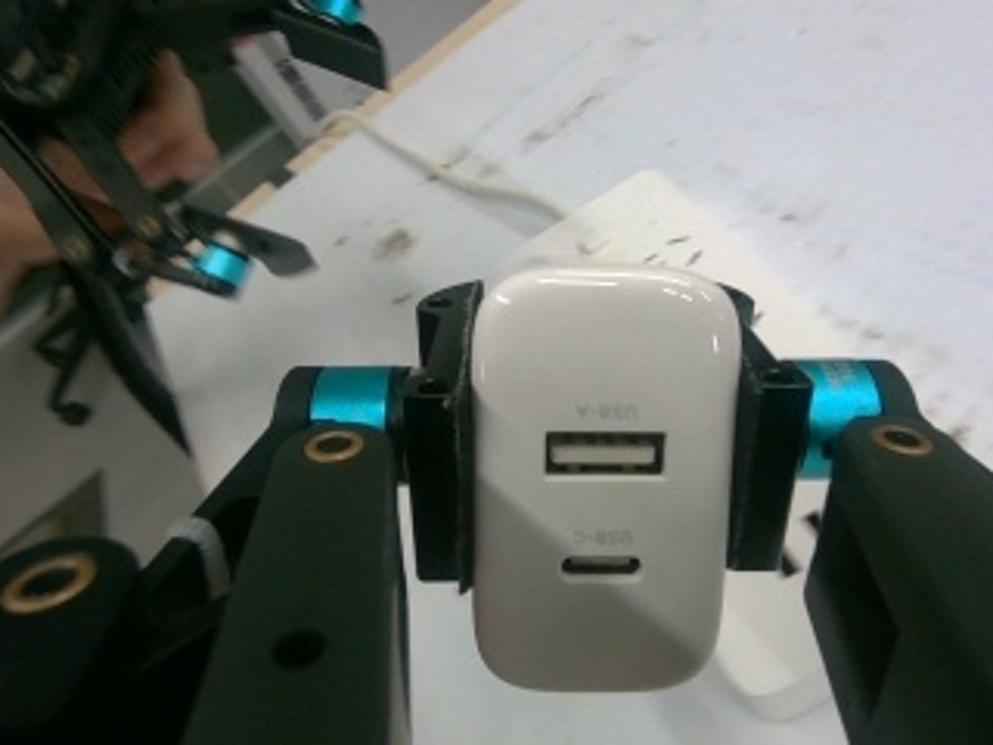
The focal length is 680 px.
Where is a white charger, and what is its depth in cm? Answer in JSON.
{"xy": [603, 349], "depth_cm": 8.8}
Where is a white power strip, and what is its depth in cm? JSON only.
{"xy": [640, 225], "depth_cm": 29.0}
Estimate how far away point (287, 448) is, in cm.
7.6
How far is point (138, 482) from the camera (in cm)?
153.8
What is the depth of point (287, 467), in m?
0.07
